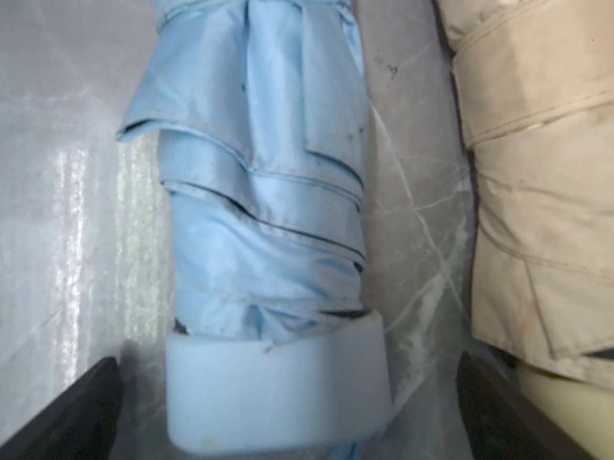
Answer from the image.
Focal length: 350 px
sideways move to the light blue umbrella at pixel (261, 142)	Left: 8 mm
the light blue umbrella at pixel (261, 142) vertical displacement from fingertip boresight, wrist camera	Up: 60 mm
end effector approach distance the light blue umbrella at pixel (261, 142)	11 mm
